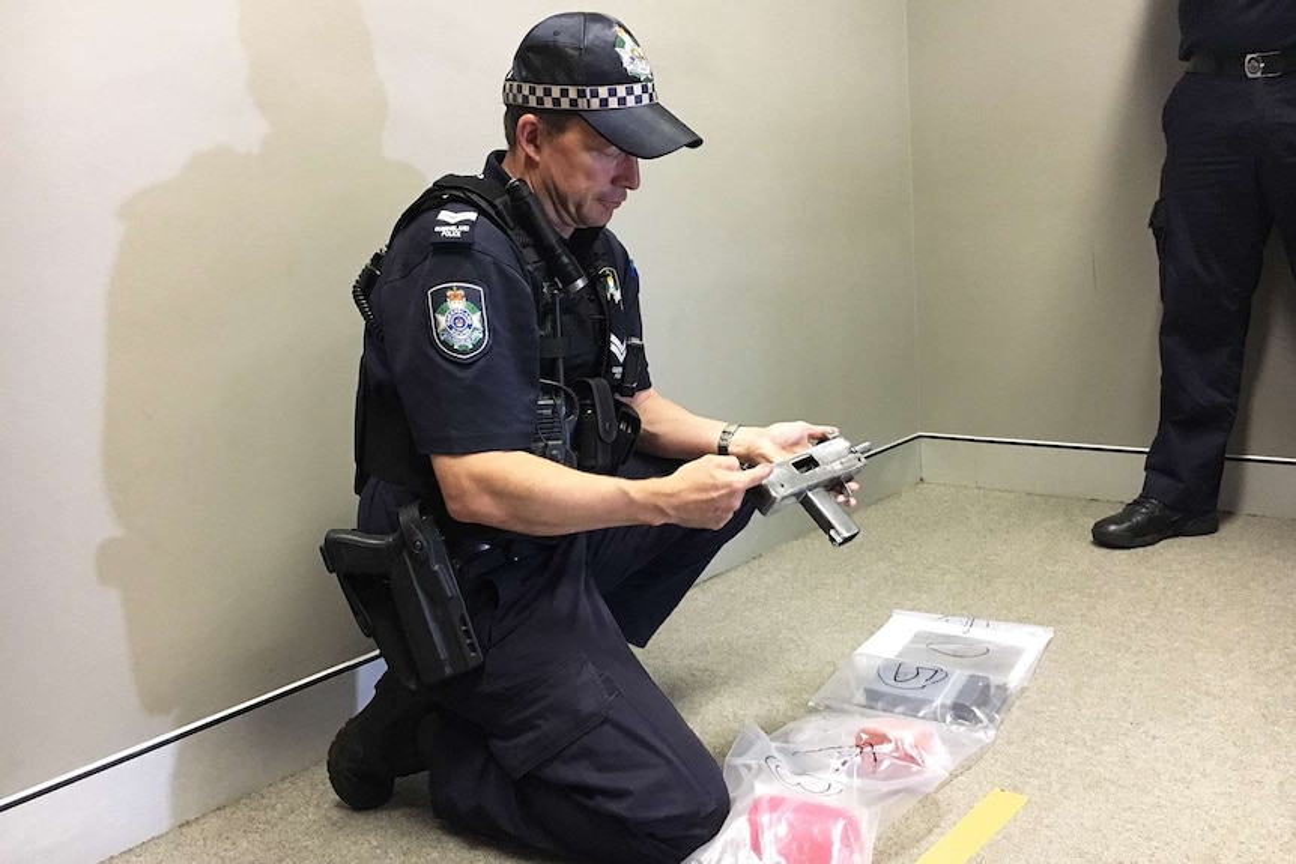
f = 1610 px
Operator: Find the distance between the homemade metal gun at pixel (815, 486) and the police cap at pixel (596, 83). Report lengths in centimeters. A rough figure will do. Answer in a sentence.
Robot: The estimated distance from the police cap at pixel (596, 83) to the homemade metal gun at pixel (815, 486) is 58 centimeters.
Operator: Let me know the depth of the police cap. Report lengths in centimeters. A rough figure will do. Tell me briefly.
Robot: The camera depth at the police cap is 200 centimeters.
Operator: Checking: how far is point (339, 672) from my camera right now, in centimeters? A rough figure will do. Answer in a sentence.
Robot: The estimated depth of point (339, 672) from the camera is 239 centimeters.
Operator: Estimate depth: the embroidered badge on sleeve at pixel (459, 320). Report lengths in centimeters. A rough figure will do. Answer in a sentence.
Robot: From the viewpoint of this photo, the embroidered badge on sleeve at pixel (459, 320) is 193 centimeters away.
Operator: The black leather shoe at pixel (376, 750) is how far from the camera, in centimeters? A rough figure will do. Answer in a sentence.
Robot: In camera coordinates, the black leather shoe at pixel (376, 750) has a depth of 217 centimeters.
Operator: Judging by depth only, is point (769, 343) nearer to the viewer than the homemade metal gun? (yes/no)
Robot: no
